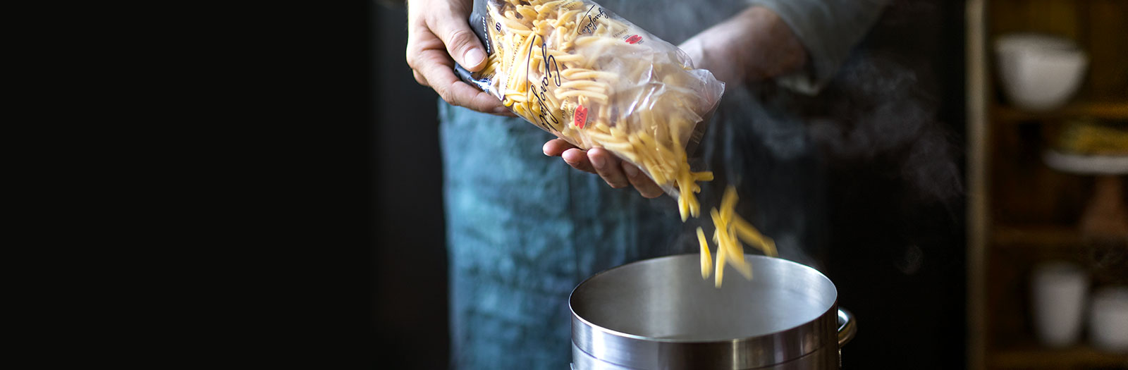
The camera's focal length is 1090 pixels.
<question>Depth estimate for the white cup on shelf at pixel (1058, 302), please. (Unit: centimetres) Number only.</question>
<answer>176.6</answer>
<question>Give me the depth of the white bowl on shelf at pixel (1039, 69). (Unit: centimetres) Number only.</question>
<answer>164.6</answer>
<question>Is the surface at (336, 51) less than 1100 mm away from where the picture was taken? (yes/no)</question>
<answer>No</answer>
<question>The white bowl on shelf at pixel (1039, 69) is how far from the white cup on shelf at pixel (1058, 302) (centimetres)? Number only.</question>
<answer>39.3</answer>
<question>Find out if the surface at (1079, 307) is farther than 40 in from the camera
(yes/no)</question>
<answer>Yes</answer>
